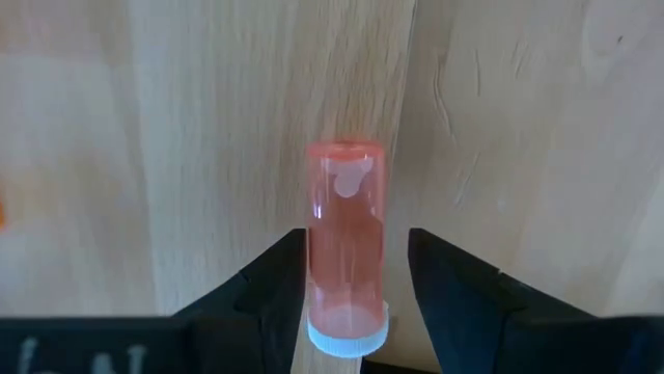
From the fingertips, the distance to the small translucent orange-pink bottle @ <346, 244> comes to 1 cm.
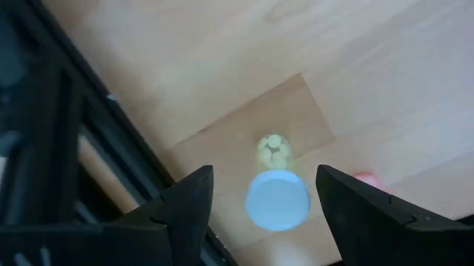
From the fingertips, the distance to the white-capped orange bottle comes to 2 cm.
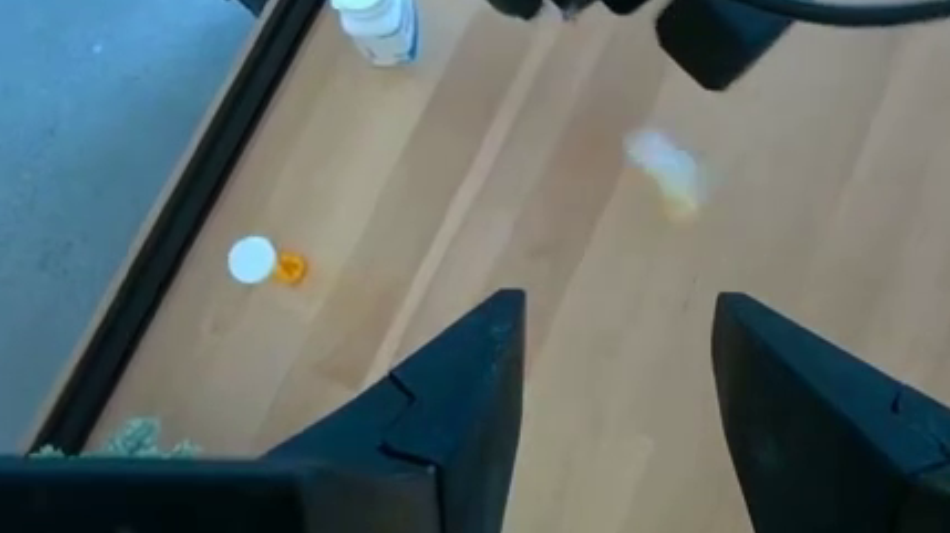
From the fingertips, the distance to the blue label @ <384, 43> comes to 39 cm.
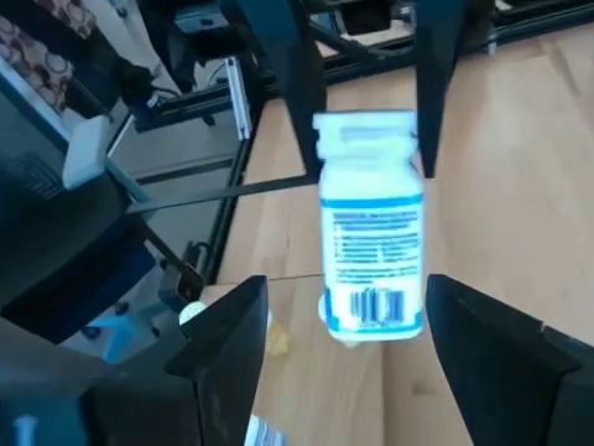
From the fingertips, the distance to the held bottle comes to 3 cm.
